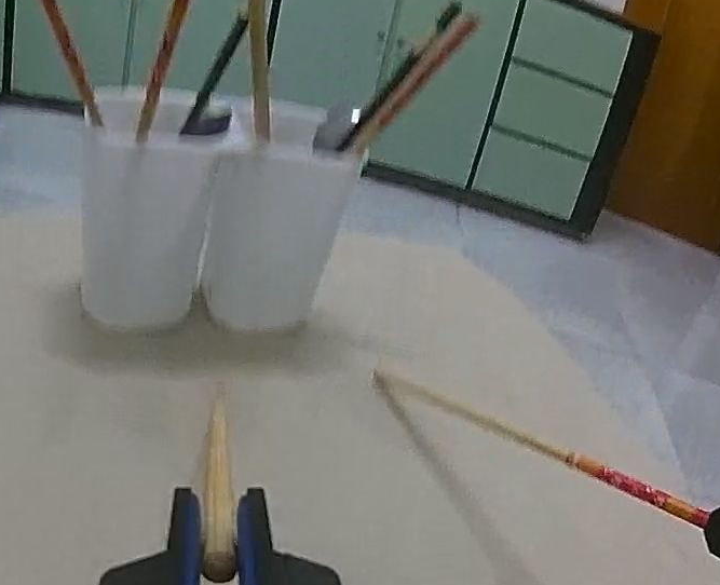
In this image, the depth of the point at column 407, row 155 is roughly 2.2 meters.
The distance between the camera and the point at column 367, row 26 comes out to 2.0 meters.
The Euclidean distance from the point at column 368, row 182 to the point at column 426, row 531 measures 1.9 meters.
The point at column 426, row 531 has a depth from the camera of 0.3 meters.
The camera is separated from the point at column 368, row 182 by 2.2 meters.
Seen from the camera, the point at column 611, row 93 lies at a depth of 2.0 meters.
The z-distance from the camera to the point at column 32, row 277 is 0.4 meters.
